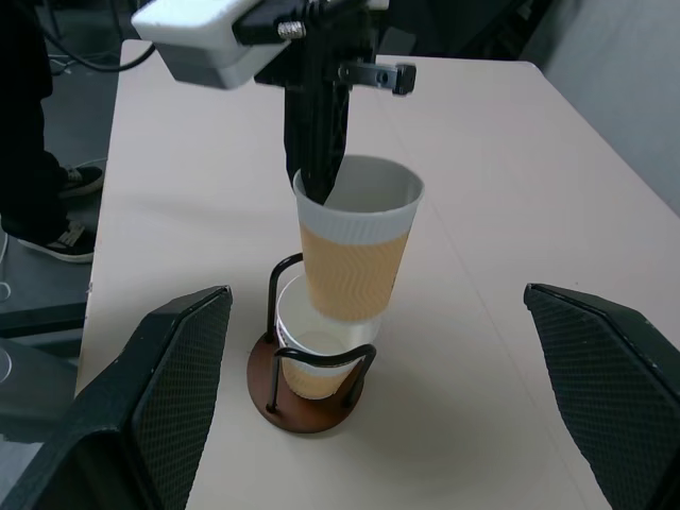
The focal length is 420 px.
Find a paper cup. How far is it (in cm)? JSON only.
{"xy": [355, 236], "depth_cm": 21.4}
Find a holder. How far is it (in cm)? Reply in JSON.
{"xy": [293, 413], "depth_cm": 34.2}
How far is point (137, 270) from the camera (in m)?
0.414
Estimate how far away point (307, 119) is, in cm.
21.1
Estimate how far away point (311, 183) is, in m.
0.238
